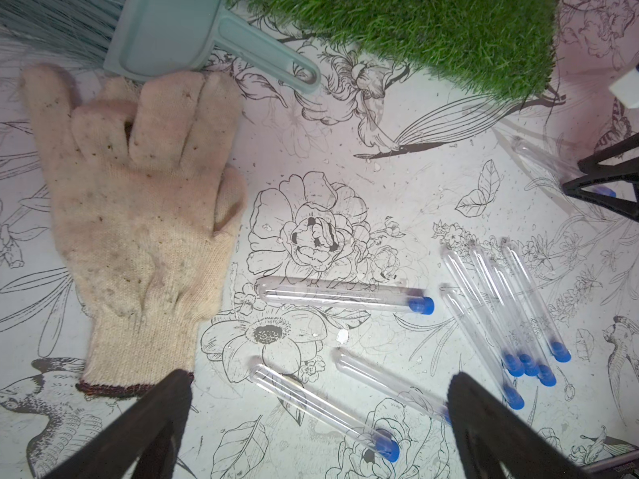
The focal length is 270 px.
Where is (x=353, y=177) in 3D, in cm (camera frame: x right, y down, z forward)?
(2.9, -5.1, 23.4)

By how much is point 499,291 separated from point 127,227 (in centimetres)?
34.5

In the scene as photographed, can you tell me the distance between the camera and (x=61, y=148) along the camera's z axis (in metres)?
0.165

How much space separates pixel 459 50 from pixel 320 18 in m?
0.122

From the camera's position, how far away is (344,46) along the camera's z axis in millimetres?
222

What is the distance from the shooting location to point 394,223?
249 millimetres

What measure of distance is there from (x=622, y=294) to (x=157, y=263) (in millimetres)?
550

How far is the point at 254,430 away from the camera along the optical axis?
0.731ft

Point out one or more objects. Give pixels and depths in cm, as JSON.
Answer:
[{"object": "beige work glove", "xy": [137, 216], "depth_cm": 17.7}, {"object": "teal brush", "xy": [183, 37], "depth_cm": 18.1}]

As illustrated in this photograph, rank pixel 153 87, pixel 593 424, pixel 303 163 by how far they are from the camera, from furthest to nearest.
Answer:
pixel 593 424 → pixel 303 163 → pixel 153 87

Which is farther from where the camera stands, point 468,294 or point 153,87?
point 468,294

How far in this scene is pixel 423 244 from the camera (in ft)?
0.851

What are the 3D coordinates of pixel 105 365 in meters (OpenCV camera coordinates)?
(-0.142, 0.079, 0.181)

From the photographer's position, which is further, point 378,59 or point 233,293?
point 378,59

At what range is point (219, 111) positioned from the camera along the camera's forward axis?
7.48 inches

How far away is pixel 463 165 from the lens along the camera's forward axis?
26.8 centimetres

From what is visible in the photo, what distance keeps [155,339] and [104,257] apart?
2.44 inches

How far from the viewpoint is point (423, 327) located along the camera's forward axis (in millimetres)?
266
